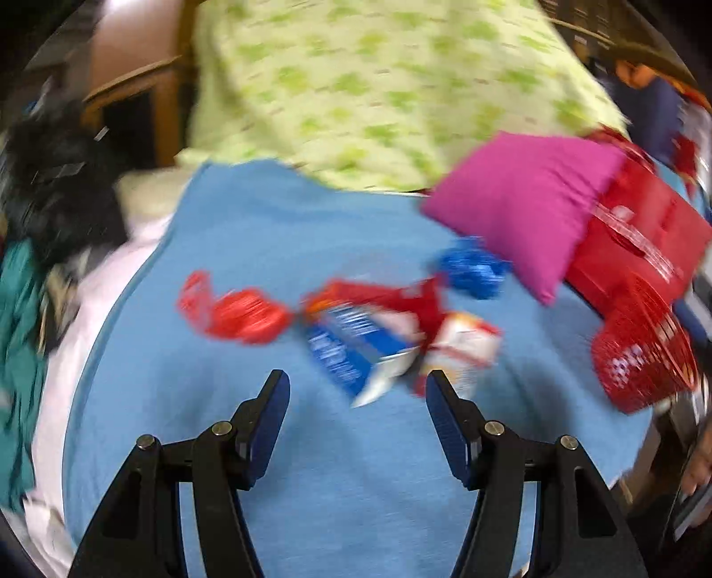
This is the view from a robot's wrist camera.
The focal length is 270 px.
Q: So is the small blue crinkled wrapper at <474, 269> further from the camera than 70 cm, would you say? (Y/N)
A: N
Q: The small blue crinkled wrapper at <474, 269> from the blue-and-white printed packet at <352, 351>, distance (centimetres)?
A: 21.9 cm
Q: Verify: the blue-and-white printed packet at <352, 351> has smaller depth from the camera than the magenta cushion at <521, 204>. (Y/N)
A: Y
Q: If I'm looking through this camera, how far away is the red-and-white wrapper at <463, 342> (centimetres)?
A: 22.0 cm
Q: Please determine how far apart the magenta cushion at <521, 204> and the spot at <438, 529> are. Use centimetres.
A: 49.5 cm
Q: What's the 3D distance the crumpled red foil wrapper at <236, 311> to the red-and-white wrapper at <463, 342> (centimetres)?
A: 23.0 cm
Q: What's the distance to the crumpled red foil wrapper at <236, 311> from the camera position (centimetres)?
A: 27.6 cm
